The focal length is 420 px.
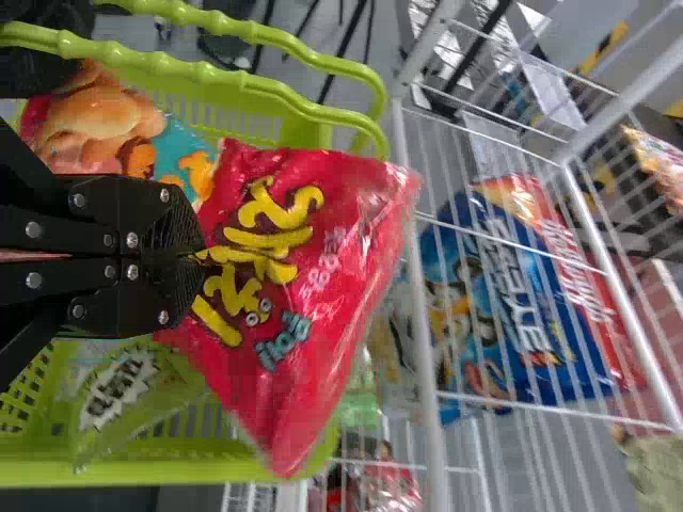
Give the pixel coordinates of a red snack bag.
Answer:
(310, 246)

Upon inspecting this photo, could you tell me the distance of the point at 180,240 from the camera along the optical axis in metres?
0.158

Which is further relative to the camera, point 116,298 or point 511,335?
point 511,335

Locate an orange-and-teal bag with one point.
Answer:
[101,128]

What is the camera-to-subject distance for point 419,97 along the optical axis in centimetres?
252.6

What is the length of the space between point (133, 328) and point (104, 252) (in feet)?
0.089

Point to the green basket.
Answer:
(181, 469)

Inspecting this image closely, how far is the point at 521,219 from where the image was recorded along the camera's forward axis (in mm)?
482

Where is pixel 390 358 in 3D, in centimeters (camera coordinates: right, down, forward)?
(5.7, 13.7, 54.7)

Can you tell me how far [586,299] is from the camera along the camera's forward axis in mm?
436

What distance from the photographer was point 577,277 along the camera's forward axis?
0.447m

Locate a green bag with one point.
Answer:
(133, 401)

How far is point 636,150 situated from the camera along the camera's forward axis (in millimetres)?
1106

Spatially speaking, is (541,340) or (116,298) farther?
(541,340)

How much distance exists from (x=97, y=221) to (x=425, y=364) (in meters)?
0.234

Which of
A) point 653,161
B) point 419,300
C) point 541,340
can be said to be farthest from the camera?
point 653,161

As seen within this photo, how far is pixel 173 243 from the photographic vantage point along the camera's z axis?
0.504 ft

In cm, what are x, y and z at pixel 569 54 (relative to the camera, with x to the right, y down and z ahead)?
(120.8, -108.0, 225.6)

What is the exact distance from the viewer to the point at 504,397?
42.3 centimetres

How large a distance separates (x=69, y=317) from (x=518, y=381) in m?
0.406

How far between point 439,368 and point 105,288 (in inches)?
16.79
